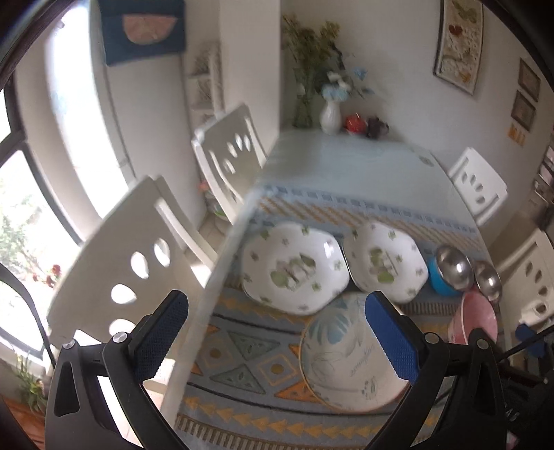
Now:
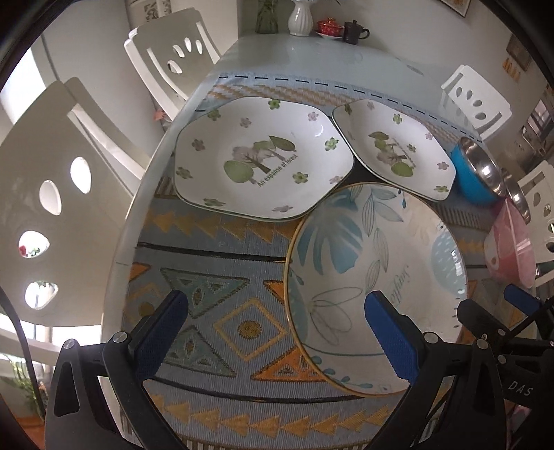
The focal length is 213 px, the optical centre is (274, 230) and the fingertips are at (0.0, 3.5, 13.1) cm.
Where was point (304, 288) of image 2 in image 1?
[309, 351]
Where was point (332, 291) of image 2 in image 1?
[326, 353]
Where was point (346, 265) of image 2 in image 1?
[335, 340]
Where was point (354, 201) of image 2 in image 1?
[346, 304]
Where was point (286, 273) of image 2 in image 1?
[301, 341]
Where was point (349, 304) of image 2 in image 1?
[334, 361]
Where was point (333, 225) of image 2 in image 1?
[331, 318]
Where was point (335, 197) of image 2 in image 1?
[334, 303]
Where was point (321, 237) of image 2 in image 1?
[322, 324]
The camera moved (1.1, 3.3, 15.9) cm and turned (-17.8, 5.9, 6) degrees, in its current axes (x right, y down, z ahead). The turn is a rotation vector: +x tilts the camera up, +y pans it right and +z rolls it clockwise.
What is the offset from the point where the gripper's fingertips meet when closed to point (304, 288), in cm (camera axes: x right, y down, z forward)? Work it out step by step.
In image 1: (309, 351)
Lens distortion: too large to triangulate
Depth by eye ~ 16.5 cm
Right of the camera = (x - centre x) * depth / focal length = (304 - 274) * 16.5 / 213 = 2.3 cm
Down from the camera = (y - centre y) * depth / focal length = (288 - 230) * 16.5 / 213 = 4.5 cm
Offset = (right, down, depth) - fingertips = (2.3, 4.5, 16.5) - (0.0, 3.5, 13.1) = (2.3, 1.0, 3.4) cm
Between the fingers? no
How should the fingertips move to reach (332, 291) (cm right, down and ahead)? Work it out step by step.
In image 1: (326, 353)
Lens distortion: too large to triangulate
Depth by eye ~ 17.2 cm
Right of the camera ~ 5.0 cm
Down from the camera ~ 5.2 cm
Offset = (right, down, depth) - fingertips = (5.0, 5.2, 17.2) - (0.0, 3.5, 13.1) = (5.0, 1.7, 4.1) cm
Between the fingers? no
